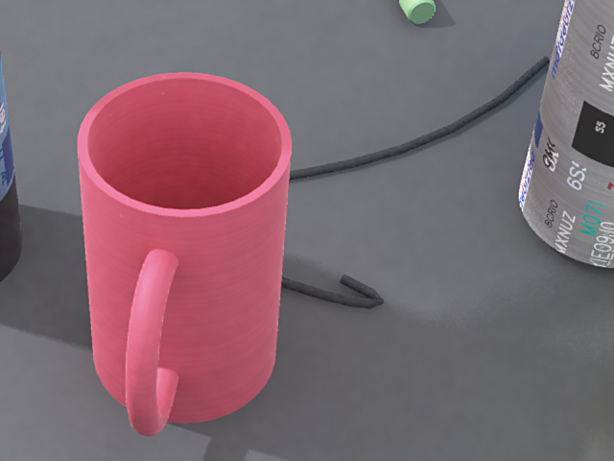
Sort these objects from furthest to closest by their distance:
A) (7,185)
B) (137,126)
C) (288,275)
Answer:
(288,275) → (7,185) → (137,126)

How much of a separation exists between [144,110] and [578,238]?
18.7 centimetres

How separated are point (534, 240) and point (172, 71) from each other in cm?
18.5

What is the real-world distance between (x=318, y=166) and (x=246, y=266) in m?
0.149

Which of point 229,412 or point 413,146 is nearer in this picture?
point 229,412

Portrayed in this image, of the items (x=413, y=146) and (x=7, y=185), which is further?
(x=413, y=146)

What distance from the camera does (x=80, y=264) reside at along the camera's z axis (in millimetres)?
546

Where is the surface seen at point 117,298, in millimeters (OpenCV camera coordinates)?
(-63, 23, 457)

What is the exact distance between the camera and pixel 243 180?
1.609 ft

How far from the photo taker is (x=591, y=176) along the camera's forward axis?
52.6 centimetres

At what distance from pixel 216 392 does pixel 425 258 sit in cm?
11.8

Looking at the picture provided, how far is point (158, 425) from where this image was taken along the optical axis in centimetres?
44.8

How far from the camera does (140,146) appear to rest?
48.1 centimetres

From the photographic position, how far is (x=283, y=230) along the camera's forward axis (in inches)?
18.21

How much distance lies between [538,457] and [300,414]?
0.287 feet

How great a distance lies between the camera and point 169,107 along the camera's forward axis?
0.473 meters

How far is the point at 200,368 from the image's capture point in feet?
1.555

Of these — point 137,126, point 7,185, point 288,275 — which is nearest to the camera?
point 137,126

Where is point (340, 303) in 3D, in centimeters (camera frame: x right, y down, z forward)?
(1.3, 2.9, 53.9)

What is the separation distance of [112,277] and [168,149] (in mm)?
59

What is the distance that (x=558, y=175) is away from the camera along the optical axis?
0.538 metres

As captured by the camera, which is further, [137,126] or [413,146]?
[413,146]

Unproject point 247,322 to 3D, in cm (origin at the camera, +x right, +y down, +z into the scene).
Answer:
(-2.0, 3.1, 46.9)
